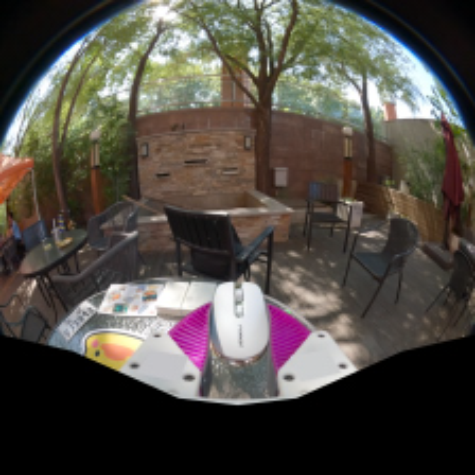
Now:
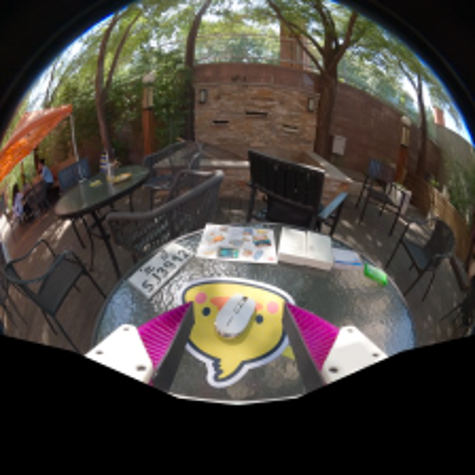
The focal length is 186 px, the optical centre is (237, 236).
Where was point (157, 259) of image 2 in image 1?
[74, 314]
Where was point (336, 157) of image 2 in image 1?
[280, 190]
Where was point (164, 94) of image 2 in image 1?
[109, 151]
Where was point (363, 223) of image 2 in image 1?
[312, 249]
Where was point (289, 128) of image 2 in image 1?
[229, 170]
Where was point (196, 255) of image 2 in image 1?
[98, 311]
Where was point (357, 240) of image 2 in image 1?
[306, 268]
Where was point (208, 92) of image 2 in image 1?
[149, 145]
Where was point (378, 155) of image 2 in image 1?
[323, 176]
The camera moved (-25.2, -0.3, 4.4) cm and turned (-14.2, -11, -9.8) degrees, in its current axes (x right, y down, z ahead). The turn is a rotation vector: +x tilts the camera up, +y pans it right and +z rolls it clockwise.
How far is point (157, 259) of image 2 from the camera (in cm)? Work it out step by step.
Same point in image 1: (74, 314)
Lens distortion: too large to triangulate
Depth: about 44.8 cm
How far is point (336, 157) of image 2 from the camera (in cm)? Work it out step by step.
Same point in image 1: (280, 190)
Lens distortion: too large to triangulate
Depth: about 375.7 cm
